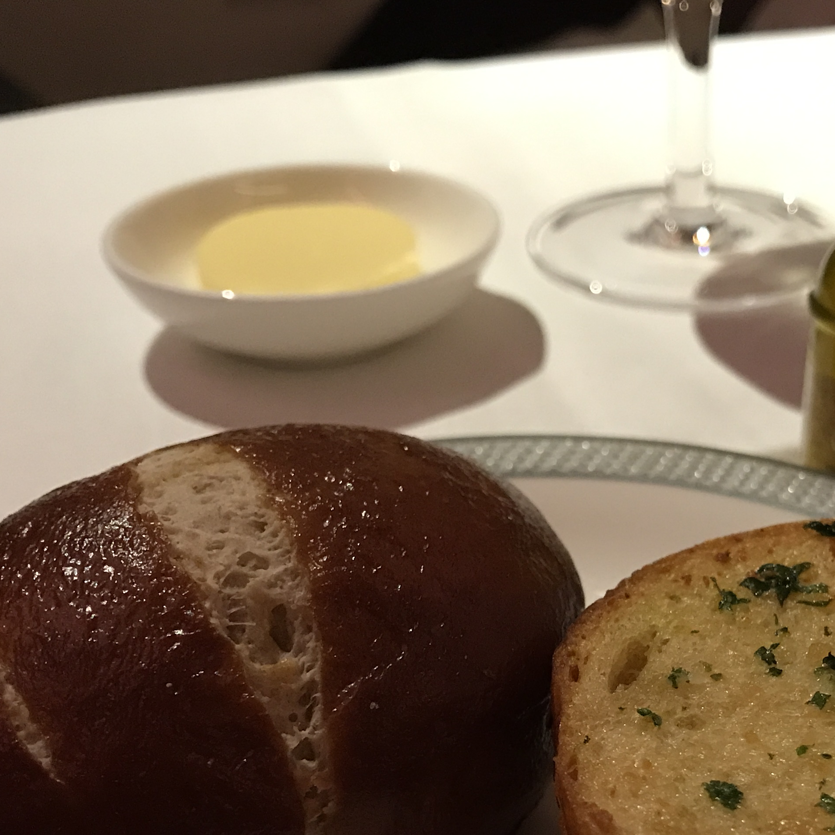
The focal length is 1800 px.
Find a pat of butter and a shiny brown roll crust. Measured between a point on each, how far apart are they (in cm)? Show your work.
Pat of butter: pixel (307, 250), depth ≈ 38.0 cm
Shiny brown roll crust: pixel (172, 727), depth ≈ 23.2 cm
Gap in the image plane ≈ 9.5 cm
Depth gap = 38.0 − 23.2 = 14.8 cm
Straight-line distance = √(gap in the image plane² + depth gap²) = √(9.5² + 14.8²) = 17.6 cm
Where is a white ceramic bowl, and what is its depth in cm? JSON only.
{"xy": [303, 317], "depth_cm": 35.6}
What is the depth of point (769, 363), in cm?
38.9
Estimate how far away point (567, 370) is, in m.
0.386
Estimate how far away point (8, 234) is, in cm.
43.8
